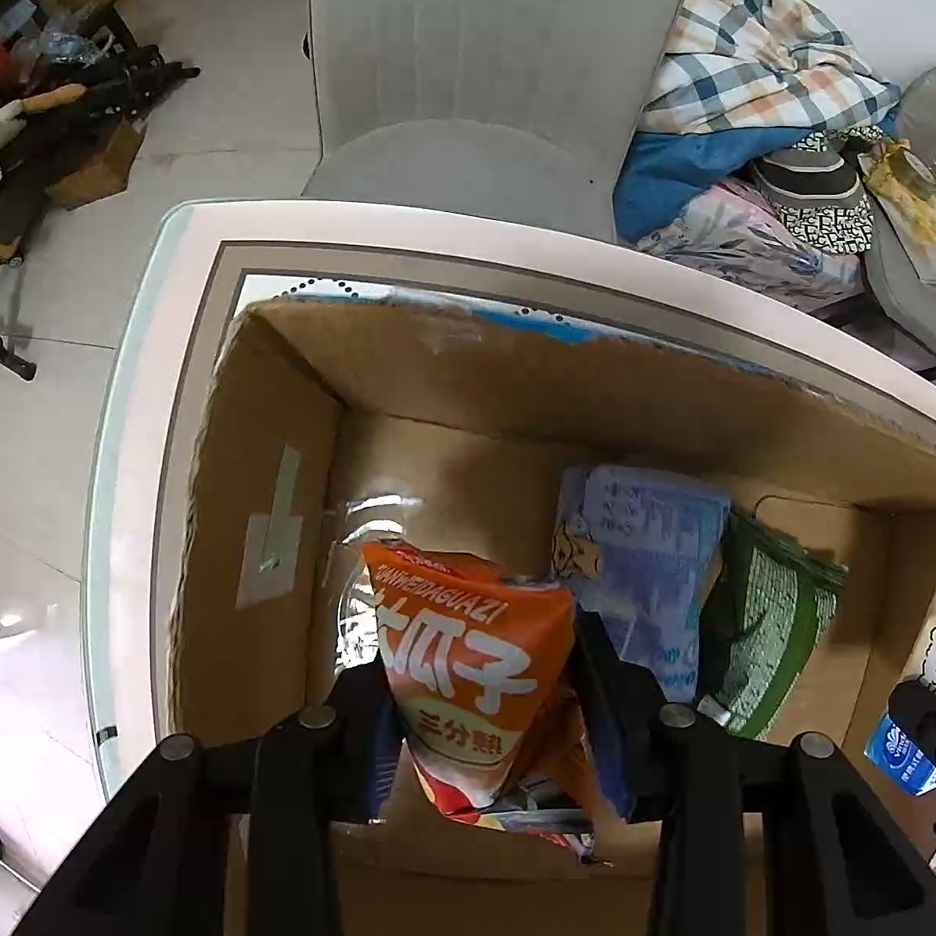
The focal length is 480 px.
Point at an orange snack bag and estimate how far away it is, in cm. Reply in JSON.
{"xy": [473, 662], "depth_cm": 8.4}
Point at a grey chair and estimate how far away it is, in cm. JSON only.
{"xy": [473, 107], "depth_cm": 45.3}
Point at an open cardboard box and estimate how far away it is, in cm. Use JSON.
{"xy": [270, 435], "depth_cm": 13.2}
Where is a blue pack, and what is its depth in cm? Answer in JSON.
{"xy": [645, 560], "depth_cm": 17.0}
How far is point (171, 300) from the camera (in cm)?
20.0
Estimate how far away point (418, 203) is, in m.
0.49
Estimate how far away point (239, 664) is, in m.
0.13
